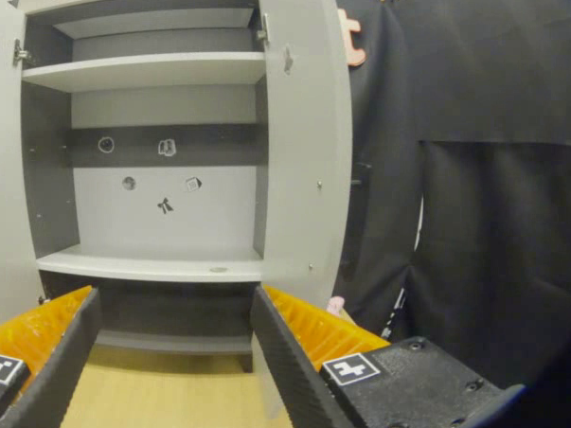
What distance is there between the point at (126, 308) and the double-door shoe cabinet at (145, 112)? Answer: 0.621 m
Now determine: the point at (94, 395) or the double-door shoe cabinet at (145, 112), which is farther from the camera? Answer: the double-door shoe cabinet at (145, 112)
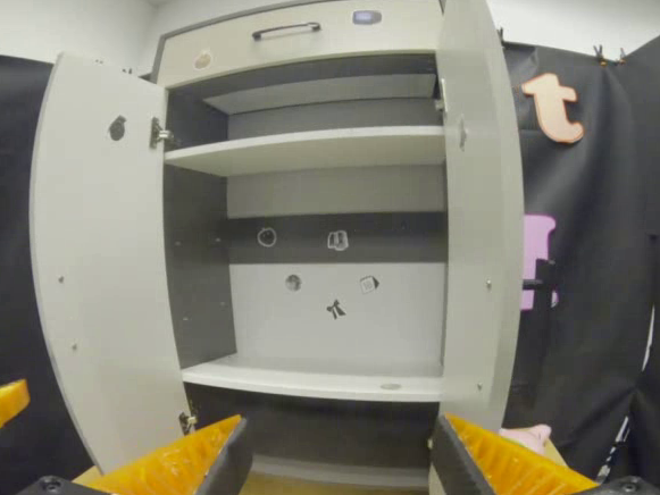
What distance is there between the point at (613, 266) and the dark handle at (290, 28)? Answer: 1.170 m
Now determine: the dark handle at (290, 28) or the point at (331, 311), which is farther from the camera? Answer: the point at (331, 311)
